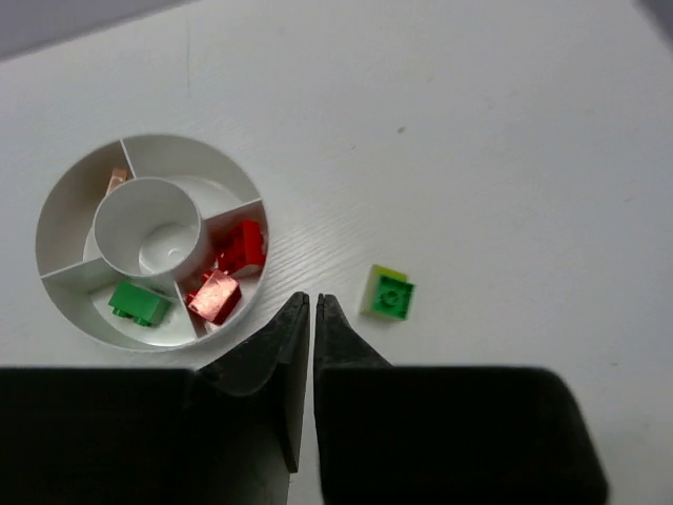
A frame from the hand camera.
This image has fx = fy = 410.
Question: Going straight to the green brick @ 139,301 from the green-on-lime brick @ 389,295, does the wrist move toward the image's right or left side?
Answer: left

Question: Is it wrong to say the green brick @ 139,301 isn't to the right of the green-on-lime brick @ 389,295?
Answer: no

